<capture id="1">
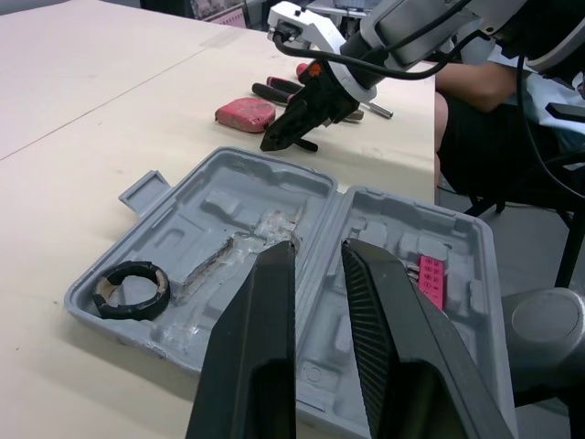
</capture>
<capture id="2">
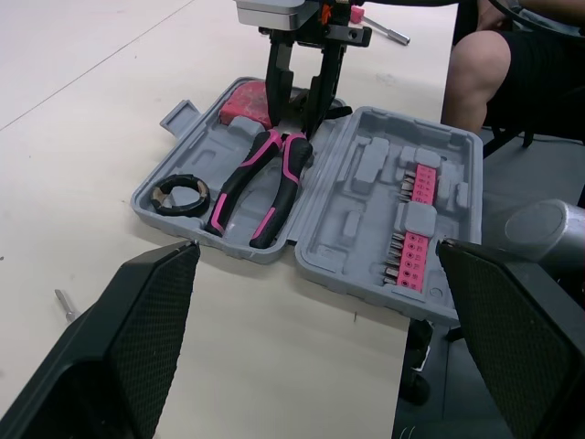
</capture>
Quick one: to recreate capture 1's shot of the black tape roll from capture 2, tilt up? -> yes
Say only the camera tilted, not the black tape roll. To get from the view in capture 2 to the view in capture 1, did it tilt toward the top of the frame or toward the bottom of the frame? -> toward the top of the frame
